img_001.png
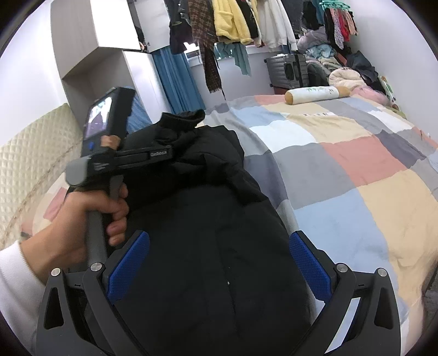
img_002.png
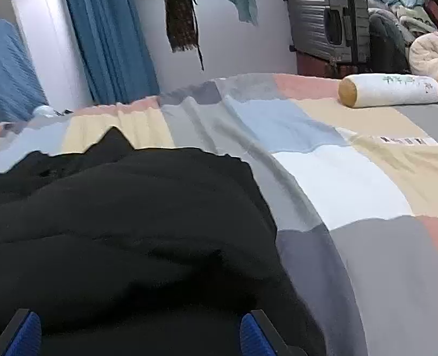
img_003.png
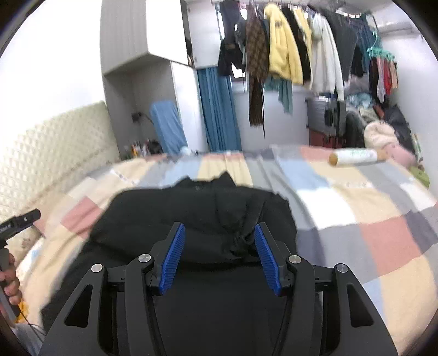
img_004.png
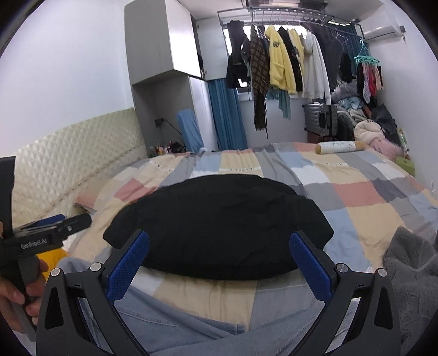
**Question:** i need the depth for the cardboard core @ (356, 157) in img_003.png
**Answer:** 58cm

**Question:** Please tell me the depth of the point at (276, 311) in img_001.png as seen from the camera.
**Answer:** 12cm

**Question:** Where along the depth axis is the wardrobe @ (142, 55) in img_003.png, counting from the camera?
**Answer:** 79cm

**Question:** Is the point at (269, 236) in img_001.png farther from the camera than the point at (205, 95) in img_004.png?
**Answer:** No

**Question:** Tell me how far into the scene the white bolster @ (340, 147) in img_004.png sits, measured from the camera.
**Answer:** 84cm

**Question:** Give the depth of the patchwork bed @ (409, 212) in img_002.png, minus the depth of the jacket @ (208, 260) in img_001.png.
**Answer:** 18cm

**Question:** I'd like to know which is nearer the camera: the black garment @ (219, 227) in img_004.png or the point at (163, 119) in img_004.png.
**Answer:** The black garment @ (219, 227) in img_004.png

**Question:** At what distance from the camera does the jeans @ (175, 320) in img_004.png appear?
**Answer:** 24cm

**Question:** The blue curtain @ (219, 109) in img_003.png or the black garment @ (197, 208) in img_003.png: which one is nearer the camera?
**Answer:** The black garment

